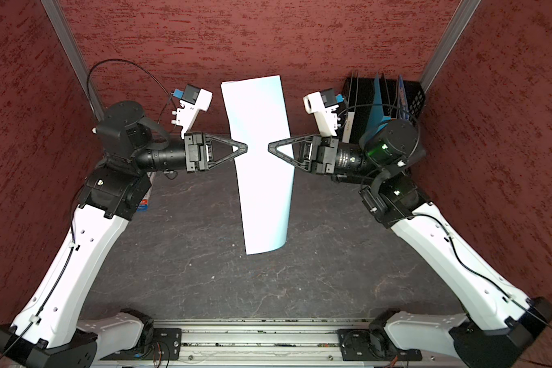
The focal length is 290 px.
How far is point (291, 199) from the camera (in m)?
0.527
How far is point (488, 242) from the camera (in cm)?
79.7
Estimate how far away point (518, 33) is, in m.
0.715
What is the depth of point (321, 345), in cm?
76.6
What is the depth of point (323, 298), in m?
0.831
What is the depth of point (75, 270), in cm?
39.6
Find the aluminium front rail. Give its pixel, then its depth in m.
(211, 353), 0.744 m
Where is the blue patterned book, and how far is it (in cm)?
(402, 103), 91.1 cm
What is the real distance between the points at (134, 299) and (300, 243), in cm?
51.7
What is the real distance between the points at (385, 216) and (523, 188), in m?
0.480
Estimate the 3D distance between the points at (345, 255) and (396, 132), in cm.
58.4
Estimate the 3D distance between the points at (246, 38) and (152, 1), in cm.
29.3
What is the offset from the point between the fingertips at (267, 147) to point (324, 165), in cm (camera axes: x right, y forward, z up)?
8.6, -3.8, -3.1
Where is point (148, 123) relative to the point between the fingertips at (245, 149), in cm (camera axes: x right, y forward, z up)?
-14.1, -9.2, 3.3
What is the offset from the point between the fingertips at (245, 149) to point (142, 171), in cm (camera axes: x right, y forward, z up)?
-16.3, -5.4, -3.7
